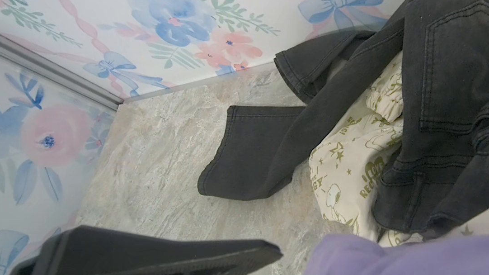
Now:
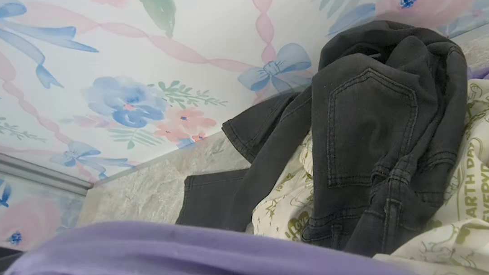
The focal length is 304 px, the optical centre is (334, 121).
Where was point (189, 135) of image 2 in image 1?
[231, 63]
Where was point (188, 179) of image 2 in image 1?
[231, 108]
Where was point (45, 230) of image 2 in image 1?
[76, 138]
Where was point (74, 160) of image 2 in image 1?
[107, 72]
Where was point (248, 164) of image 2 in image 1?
[299, 102]
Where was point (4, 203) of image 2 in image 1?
[37, 105]
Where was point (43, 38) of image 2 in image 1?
out of view
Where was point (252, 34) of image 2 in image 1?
out of view
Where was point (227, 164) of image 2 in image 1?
[273, 98]
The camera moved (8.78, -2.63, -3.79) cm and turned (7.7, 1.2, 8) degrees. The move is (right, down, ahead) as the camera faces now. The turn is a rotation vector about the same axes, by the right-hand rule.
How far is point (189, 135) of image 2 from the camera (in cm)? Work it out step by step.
Same point in image 1: (231, 63)
Lens distortion: small
With the camera's turn undone = (231, 63) rotated by (-7.7, -1.2, -8) degrees = (221, 119)
Shift in x = 221 - 189 = 32 px
Pixels from centre = 221 - 334 = -113 px
Depth = (focal length · move right - pixels from centre · move ahead) / shift = (304 · 8.78 - (-113) · (-3.79)) / 32 = (2669.12 - 428.27) / 32 = 2240.85 / 32 = 70.0 cm
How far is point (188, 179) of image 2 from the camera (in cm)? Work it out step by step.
Same point in image 1: (231, 108)
Lens distortion: small
With the camera's turn undone = (231, 108) rotated by (-7.7, -1.2, -8) degrees = (225, 164)
Shift in x = 225 - 188 = 37 px
Pixels from centre = 225 - 334 = -109 px
Depth = (focal length · move right - pixels from centre · move ahead) / shift = (304 · 8.78 - (-109) · (-3.79)) / 37 = (2669.12 - 413.11) / 37 = 2256.01 / 37 = 61.0 cm
